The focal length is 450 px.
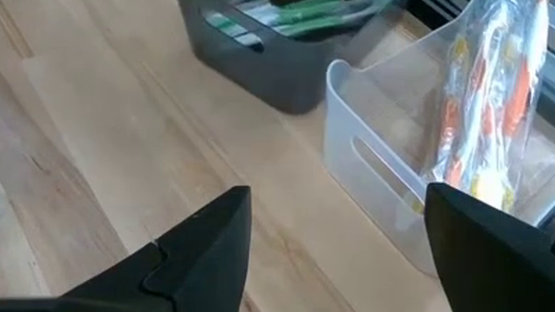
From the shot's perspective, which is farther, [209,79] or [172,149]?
[209,79]

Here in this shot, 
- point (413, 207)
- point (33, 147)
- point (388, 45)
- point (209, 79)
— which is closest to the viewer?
point (413, 207)

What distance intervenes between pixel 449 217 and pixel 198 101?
0.892 feet

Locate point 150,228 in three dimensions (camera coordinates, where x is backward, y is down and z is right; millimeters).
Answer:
(-284, 44, -78)

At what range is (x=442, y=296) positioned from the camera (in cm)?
27.1

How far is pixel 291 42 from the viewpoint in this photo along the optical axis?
0.273 meters

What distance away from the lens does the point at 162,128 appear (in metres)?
0.326

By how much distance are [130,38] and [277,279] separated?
232mm

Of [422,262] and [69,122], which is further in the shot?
[69,122]

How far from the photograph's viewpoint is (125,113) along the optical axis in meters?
0.330

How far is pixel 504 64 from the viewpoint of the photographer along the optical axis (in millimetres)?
285

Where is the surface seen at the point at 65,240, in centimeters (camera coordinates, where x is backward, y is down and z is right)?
(-27.7, 5.0, -12.5)

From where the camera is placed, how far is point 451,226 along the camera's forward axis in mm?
90

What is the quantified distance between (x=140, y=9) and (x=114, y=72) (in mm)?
77

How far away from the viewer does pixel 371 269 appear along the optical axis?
10.94 inches

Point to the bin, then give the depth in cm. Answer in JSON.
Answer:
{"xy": [278, 72], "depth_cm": 30.7}

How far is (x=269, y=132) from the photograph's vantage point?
0.329 m

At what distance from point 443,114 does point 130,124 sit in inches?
8.64
